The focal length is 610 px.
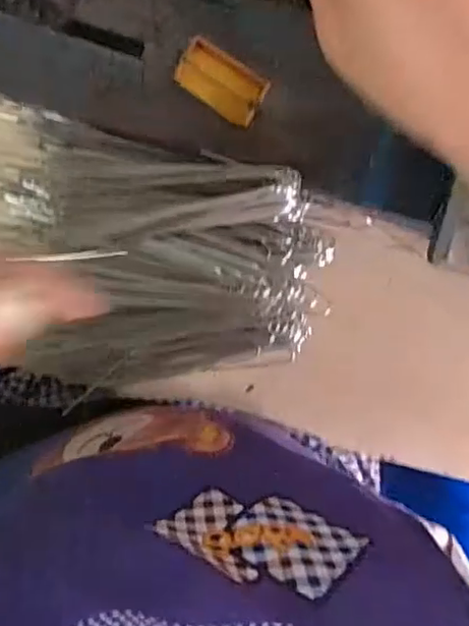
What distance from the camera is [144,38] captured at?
0.34 metres

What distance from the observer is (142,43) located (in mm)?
342

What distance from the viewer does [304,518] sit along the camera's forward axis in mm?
259

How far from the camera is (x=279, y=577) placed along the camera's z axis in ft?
0.75

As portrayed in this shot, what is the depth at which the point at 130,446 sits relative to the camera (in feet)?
0.95

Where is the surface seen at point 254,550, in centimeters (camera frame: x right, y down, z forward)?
(0.6, 8.8, 23.8)

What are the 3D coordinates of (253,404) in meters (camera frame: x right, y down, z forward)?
(0.010, 0.062, 0.431)

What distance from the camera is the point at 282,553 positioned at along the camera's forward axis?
0.24m

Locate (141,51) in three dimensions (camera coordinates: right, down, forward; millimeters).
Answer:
(-56, -155, 344)

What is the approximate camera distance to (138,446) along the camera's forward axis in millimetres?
290

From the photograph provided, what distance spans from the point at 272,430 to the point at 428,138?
0.798 ft

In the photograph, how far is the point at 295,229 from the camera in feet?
1.23

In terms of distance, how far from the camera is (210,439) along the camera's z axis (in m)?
0.31
